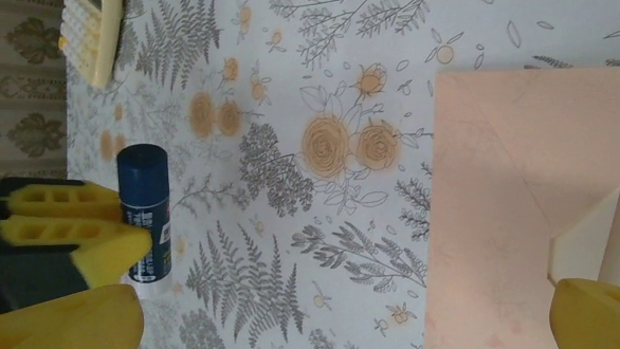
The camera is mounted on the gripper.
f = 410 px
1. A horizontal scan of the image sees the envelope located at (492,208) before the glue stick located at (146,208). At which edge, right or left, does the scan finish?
left
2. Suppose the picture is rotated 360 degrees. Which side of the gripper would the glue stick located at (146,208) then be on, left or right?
left
